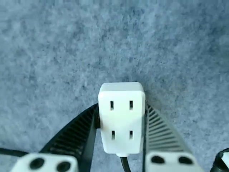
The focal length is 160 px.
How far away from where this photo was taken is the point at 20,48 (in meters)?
0.111

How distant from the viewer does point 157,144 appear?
8.7cm

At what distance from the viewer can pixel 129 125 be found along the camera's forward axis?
0.117 meters

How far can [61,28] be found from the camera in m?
0.107

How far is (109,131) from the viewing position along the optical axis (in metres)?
0.120

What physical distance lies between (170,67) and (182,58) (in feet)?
0.034

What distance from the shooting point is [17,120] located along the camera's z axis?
140 mm

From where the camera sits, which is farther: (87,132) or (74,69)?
(74,69)

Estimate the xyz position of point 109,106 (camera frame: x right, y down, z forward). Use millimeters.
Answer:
(-4, 14, 112)

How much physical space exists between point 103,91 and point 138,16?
54mm

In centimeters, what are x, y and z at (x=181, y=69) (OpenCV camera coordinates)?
(5.1, -1.3, 12.3)

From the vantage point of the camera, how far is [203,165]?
0.176 metres

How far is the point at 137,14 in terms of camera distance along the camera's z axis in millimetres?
104

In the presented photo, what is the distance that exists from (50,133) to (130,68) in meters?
0.095

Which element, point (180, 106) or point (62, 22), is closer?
point (62, 22)

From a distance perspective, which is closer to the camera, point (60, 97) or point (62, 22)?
point (62, 22)

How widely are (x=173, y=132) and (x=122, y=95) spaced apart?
0.125ft

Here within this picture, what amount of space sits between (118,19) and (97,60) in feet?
0.103

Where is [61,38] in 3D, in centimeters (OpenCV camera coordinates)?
(-3.6, -3.2, 10.9)

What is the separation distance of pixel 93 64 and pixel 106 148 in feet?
0.217

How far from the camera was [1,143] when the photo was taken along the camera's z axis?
6.01 inches
